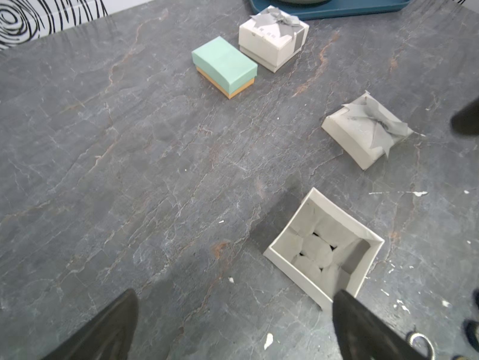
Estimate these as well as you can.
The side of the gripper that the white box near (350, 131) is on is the right.
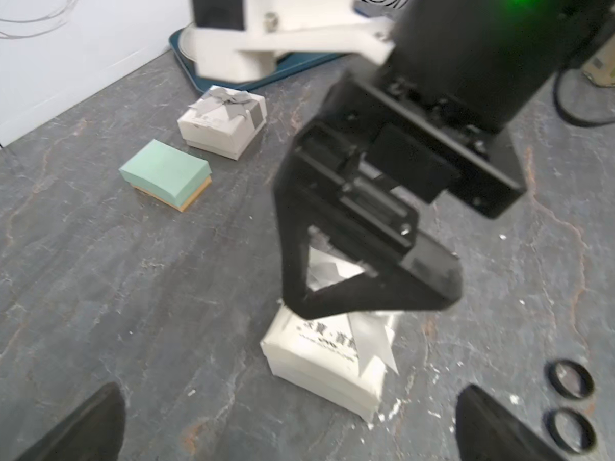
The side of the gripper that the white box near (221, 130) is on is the left.
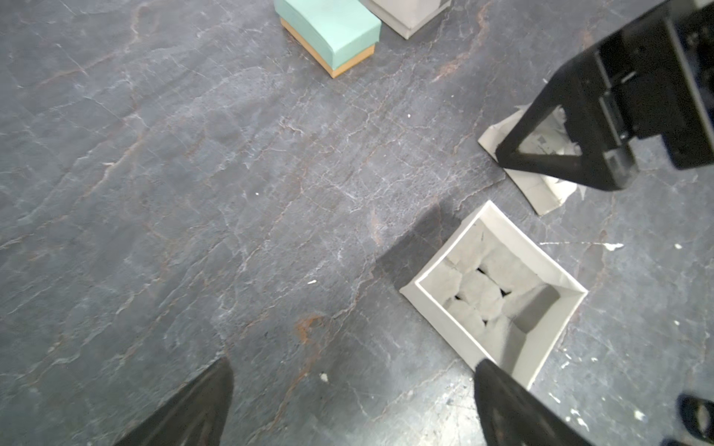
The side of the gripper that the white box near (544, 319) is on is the right.
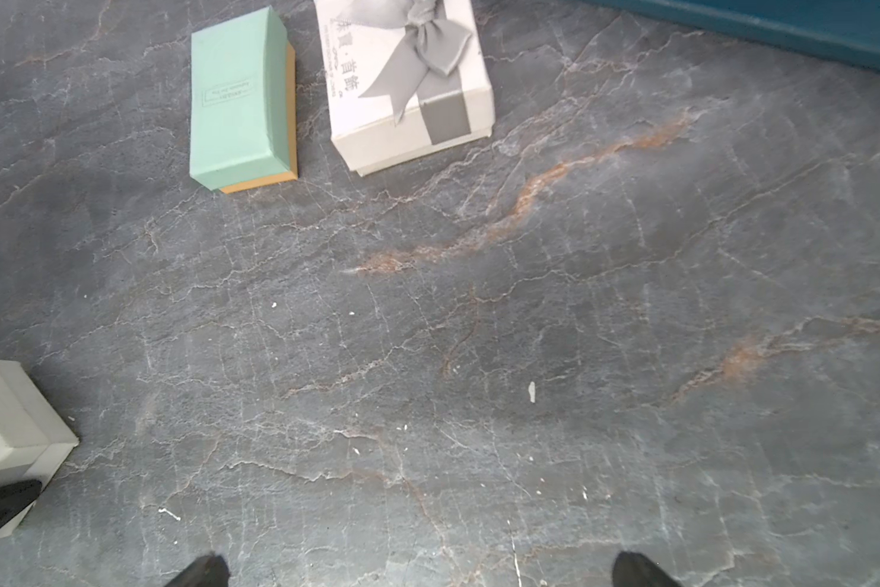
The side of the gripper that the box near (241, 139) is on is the left.
